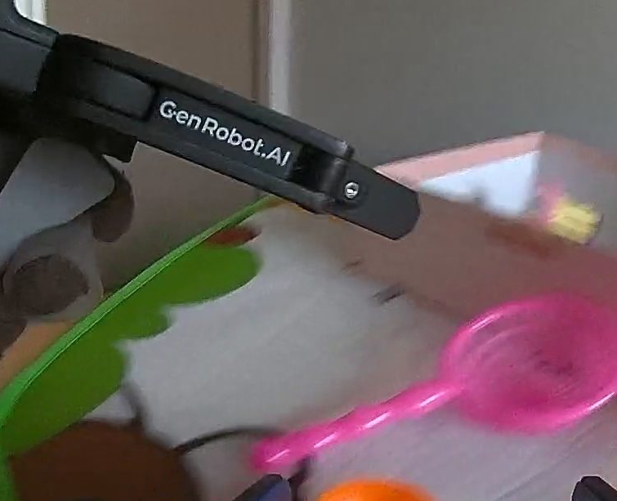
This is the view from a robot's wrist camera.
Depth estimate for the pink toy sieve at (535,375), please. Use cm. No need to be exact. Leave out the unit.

26

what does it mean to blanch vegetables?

Boil briefly, then chill in ice water.

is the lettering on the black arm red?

No, it's white.

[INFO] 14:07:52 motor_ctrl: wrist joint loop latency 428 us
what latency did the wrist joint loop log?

The wrist joint loop latency was 428 us.

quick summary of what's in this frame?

A black gripper arm with white lettering is over a pale surface with a pink long-handled plastic toy, a green scalloped shape and part of something orange, with a pinkish box-like shape behind.

